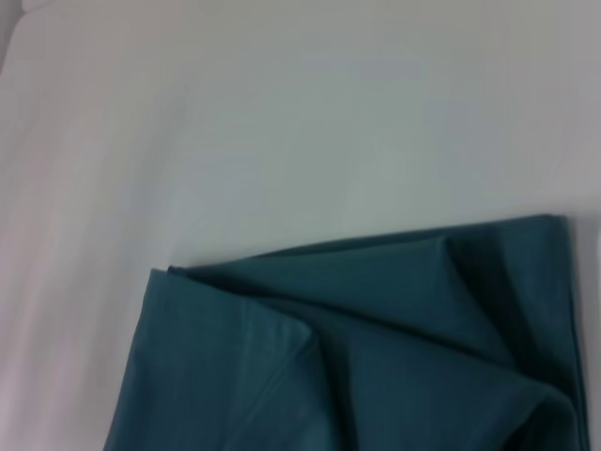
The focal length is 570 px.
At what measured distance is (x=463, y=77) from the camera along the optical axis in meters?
0.269

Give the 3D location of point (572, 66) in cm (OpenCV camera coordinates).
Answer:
(11.0, -6.7, 23.7)

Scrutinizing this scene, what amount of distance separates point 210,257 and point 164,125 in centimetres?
13.0

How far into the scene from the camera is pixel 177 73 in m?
0.437

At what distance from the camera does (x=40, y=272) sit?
508 millimetres

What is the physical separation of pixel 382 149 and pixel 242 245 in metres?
0.106

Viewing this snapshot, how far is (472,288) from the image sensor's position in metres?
0.234

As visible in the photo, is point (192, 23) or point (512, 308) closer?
point (512, 308)

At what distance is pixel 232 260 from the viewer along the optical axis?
0.326 metres

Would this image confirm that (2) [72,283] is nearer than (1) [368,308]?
No

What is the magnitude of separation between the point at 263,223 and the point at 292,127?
60 millimetres

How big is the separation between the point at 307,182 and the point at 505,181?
11.3cm

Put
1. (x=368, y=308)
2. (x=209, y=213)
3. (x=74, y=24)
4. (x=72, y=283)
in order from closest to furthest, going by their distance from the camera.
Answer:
(x=368, y=308) → (x=209, y=213) → (x=72, y=283) → (x=74, y=24)

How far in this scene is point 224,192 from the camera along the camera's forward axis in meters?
0.365

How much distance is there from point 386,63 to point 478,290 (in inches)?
5.33

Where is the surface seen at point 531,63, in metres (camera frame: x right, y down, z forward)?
(0.098, -0.072, 0.249)

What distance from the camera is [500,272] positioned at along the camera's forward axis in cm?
22.9

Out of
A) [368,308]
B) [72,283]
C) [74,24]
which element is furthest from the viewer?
[74,24]

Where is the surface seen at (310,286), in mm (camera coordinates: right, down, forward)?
(2, 29, 287)

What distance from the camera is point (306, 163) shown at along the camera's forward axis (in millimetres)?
323

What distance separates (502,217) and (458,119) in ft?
0.177

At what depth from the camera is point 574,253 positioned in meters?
0.217

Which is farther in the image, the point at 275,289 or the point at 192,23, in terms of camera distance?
the point at 192,23
